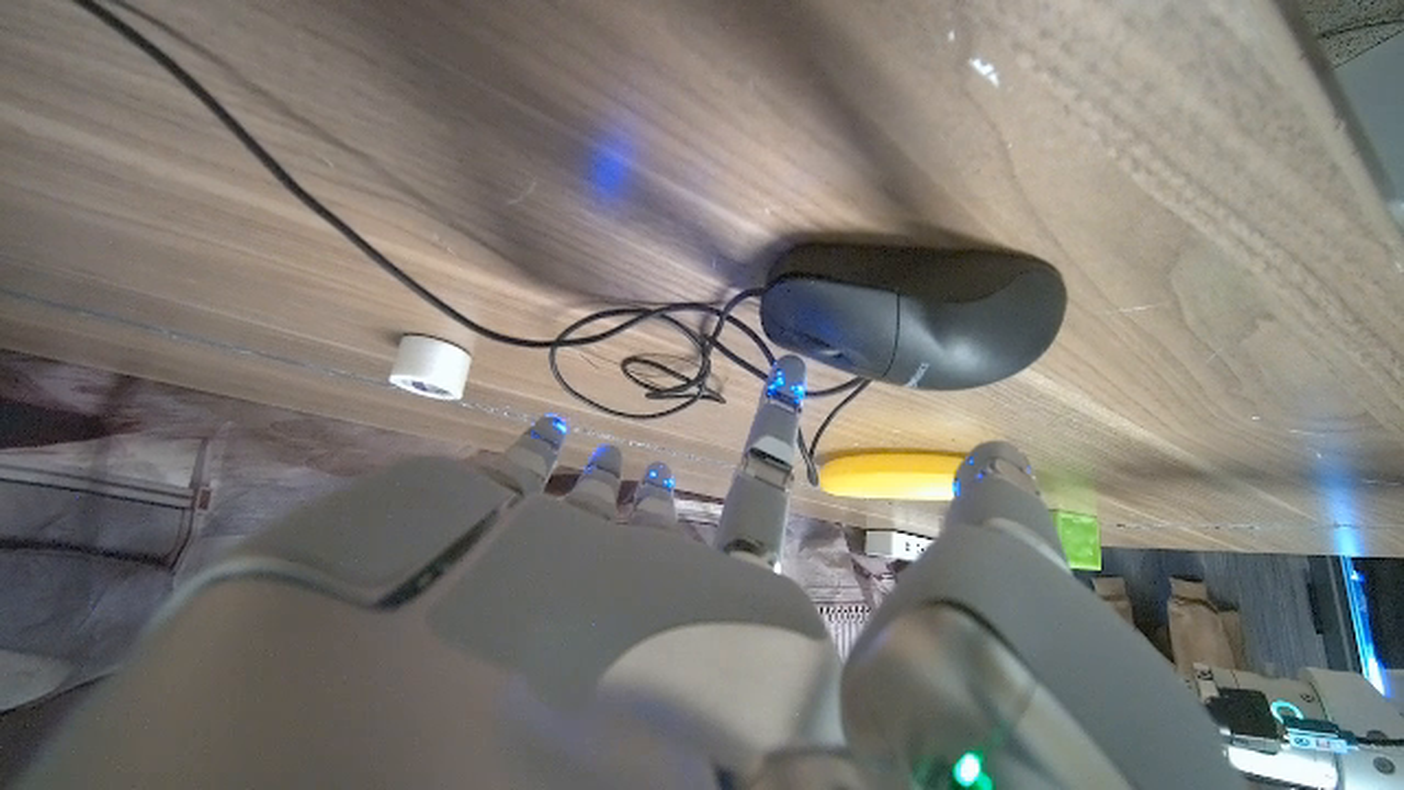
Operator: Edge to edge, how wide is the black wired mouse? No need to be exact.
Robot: 5 cm
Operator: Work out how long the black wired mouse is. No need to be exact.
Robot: 10 cm
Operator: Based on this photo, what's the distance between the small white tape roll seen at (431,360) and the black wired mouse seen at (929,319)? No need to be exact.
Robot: 28 cm
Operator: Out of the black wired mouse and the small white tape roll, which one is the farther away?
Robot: The small white tape roll
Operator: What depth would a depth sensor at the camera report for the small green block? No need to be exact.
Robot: 56 cm
